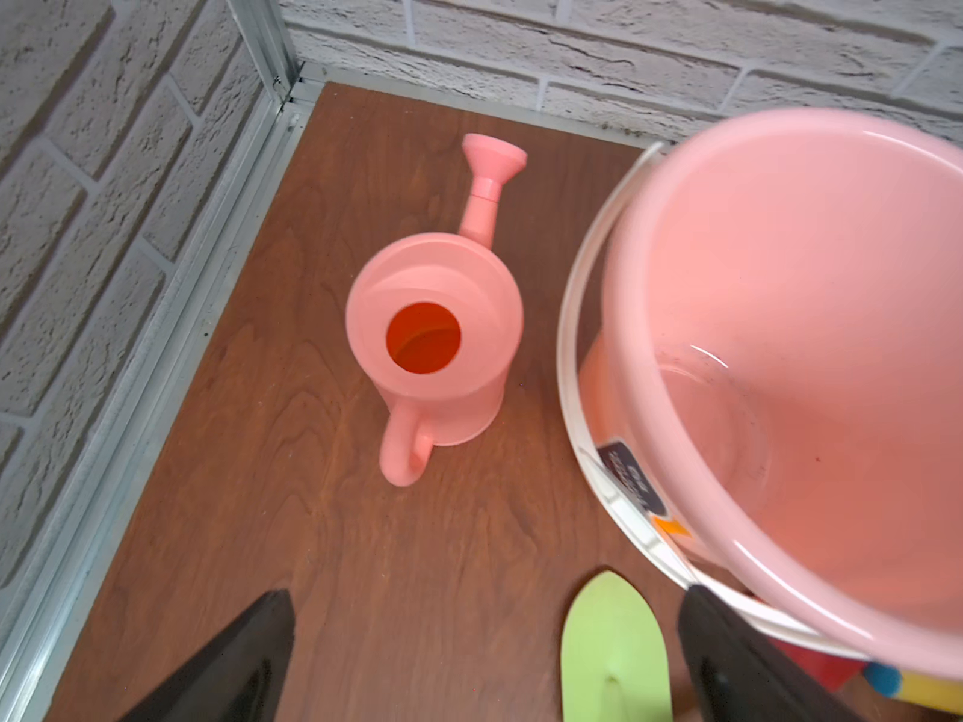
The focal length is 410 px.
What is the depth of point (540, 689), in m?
0.273
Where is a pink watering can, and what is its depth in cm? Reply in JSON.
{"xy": [434, 319], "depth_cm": 23.7}
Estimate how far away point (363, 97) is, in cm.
43.1
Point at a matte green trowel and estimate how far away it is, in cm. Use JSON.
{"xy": [615, 668], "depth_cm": 27.7}
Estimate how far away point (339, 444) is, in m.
0.314
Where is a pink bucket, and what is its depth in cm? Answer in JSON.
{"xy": [828, 369], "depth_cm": 25.1}
